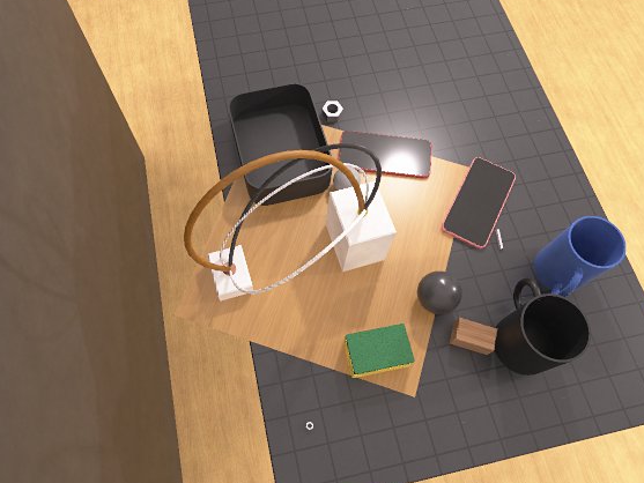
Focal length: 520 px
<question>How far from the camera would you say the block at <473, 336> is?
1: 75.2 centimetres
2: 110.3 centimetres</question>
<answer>1: 75.2 centimetres</answer>
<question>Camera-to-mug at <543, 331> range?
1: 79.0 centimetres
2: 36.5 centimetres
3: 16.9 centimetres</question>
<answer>1: 79.0 centimetres</answer>
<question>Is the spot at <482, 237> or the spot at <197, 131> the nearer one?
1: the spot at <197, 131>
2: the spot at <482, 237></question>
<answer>2: the spot at <482, 237></answer>
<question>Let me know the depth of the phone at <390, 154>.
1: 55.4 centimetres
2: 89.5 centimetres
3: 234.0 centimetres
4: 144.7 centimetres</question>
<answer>2: 89.5 centimetres</answer>
